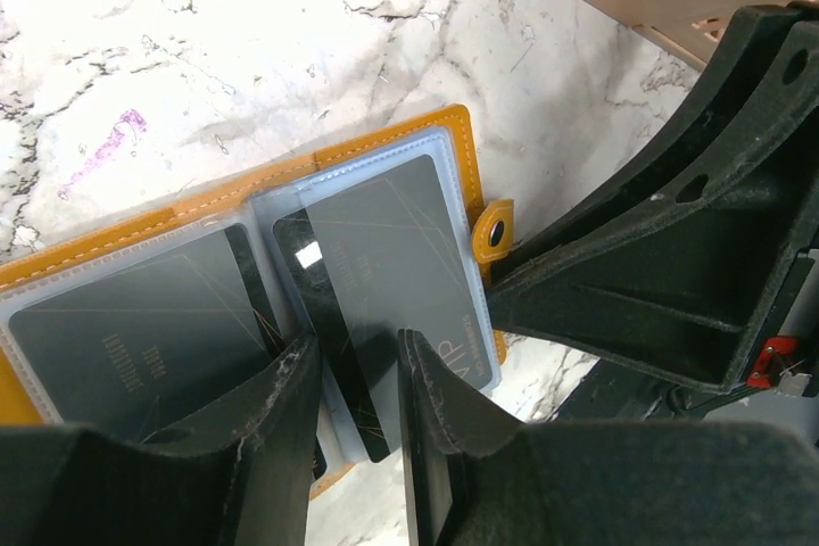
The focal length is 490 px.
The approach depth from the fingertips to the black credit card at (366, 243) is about 22 mm.
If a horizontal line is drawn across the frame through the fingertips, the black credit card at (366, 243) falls above it.
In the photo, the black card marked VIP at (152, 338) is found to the left of the gripper.
